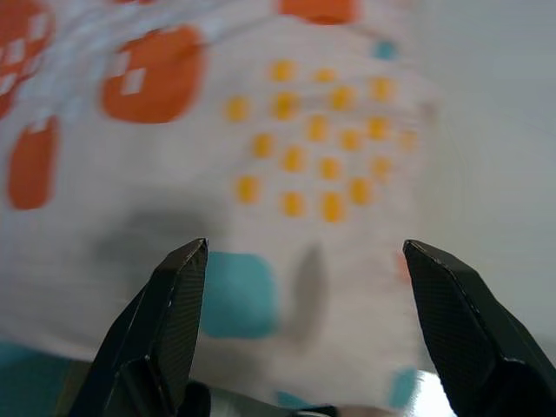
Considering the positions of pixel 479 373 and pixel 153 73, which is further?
pixel 153 73

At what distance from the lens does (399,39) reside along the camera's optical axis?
25.9 centimetres

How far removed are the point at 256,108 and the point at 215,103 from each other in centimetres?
2.4

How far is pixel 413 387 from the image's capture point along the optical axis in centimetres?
20.8

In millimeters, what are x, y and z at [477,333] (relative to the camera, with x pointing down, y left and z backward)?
(27, -41, -73)

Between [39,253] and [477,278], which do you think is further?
[39,253]

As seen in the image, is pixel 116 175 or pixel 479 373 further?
pixel 116 175

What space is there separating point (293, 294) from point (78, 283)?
12.5cm

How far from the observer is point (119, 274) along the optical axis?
196mm

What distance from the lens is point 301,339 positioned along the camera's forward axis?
0.622ft

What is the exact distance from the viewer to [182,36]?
8.46 inches

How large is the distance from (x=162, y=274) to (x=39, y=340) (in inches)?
8.23

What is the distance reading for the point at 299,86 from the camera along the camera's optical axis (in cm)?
20.2

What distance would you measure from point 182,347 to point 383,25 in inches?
9.78

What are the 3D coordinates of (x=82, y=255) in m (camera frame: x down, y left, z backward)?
(0.029, 0.111, -0.200)

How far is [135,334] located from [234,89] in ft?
0.518

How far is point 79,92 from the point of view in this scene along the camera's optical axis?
218mm

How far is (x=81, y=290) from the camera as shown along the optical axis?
206 mm

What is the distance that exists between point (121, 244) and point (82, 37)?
144 millimetres

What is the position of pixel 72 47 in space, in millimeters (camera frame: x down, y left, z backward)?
(-104, 135, -232)

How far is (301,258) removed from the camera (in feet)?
0.623
